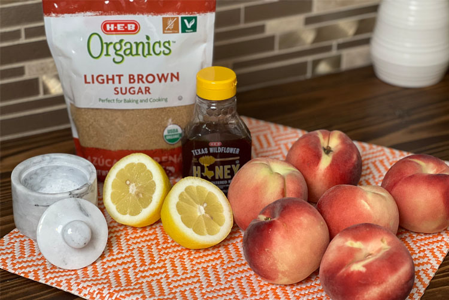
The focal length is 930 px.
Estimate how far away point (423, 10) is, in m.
1.081
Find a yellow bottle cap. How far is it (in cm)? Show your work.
Location: (216, 83)
Edges: (196, 83), (236, 83)
Span in pixels = 236 - 196 = 40 px
True span ≈ 3.7 cm
Distance from the camera = focal length * true span / span in pixels = 930 * 3.7 / 40 = 86.0 cm
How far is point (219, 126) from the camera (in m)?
0.896
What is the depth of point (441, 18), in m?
1.090
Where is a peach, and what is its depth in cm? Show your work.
Location: (285, 241)
Edges: (257, 274), (314, 207)
Span in pixels = sqrt((314 - 257)^2 + (274 - 207)^2) = 88 px
True span ≈ 7.5 cm
Distance from the camera = focal length * true span / span in pixels = 930 * 7.5 / 88 = 79.3 cm
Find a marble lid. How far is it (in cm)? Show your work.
Location: (72, 233)
Edges: (46, 258), (97, 208)
Span in pixels = sqrt((97 - 46)^2 + (258 - 208)^2) = 71 px
True span ≈ 6.3 cm
Distance from the camera = focal length * true span / span in pixels = 930 * 6.3 / 71 = 82.5 cm
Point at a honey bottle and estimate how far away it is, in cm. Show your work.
Location: (215, 130)
Edges: (215, 184), (217, 66)
Span in pixels = sqrt((217 - 215)^2 + (184 - 66)^2) = 118 px
True span ≈ 11.4 cm
Distance from the camera = focal length * true span / span in pixels = 930 * 11.4 / 118 = 89.8 cm
